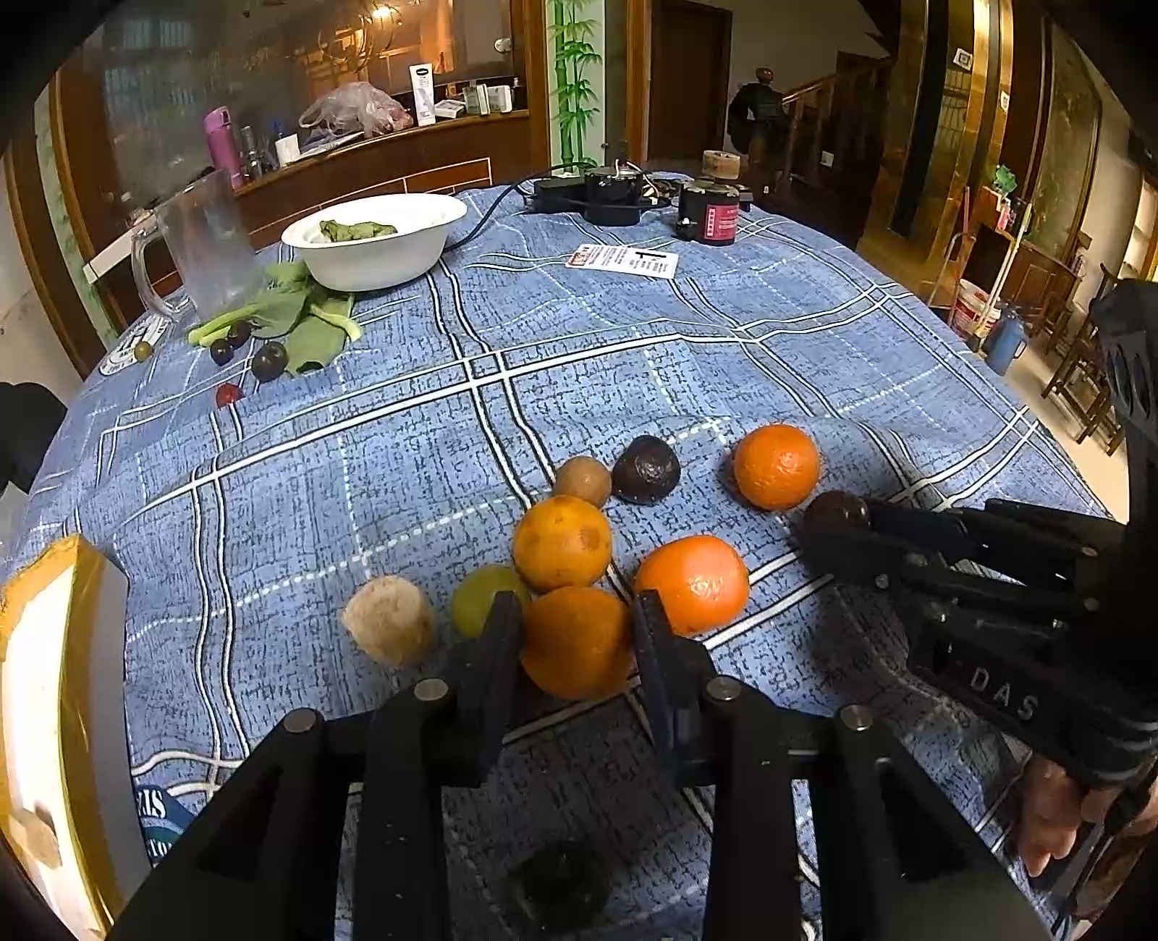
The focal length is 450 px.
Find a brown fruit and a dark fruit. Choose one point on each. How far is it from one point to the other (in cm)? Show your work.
Brown fruit: at (585, 478), depth ≈ 16.0 cm
Dark fruit: at (645, 472), depth ≈ 16.5 cm
Gap in the image plane ≈ 2.3 cm
Depth gap = 16.5 − 16.0 = 0.5 cm
Straight-line distance = √(gap in the image plane² + depth gap²) = √(2.3² + 0.5²) = 2.4 cm
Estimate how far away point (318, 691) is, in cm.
12.5
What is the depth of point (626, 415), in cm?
20.5
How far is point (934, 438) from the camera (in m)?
0.184
